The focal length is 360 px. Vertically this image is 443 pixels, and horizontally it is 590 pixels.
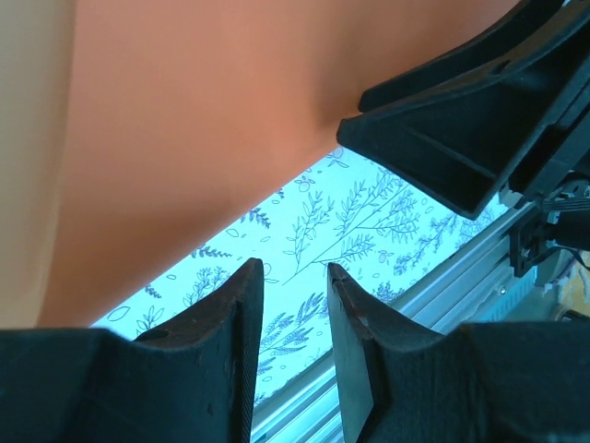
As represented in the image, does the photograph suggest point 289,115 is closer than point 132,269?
No

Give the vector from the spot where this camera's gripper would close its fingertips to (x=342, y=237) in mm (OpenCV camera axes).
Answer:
(34, -8, 104)

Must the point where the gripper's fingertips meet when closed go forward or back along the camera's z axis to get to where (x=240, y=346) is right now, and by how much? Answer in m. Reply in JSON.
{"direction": "back", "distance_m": 0.060}

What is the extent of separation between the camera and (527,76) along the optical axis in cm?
13.8

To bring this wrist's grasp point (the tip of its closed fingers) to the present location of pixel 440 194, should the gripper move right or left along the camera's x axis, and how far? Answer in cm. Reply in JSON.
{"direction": "right", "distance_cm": 7.1}

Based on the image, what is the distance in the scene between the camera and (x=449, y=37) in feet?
0.902

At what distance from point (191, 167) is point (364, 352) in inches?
5.59

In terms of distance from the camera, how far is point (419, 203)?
0.973 feet

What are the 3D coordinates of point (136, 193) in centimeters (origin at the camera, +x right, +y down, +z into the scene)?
(-7.2, -1.4, 16.8)

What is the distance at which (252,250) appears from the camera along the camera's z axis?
212 millimetres

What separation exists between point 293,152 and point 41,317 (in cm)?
14.9

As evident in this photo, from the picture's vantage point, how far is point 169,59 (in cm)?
16.5

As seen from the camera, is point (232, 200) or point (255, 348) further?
point (232, 200)

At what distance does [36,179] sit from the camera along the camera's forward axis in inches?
5.71

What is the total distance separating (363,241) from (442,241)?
0.342ft

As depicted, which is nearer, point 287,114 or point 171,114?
point 171,114

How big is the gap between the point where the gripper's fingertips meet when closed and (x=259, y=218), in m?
0.068

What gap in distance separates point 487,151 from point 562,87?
0.035m

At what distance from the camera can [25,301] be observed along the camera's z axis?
0.497ft

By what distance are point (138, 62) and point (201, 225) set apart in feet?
0.268

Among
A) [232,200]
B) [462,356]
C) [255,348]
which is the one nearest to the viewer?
[462,356]

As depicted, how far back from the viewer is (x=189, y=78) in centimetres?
17.2

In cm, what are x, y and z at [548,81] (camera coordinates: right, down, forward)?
(9.8, -5.3, 13.6)

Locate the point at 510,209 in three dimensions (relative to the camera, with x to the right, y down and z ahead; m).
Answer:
(0.242, -0.014, 0.396)

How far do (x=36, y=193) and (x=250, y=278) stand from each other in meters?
0.099

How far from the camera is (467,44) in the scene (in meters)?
0.194

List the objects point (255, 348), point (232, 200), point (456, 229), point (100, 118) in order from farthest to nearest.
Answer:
point (456, 229), point (232, 200), point (100, 118), point (255, 348)
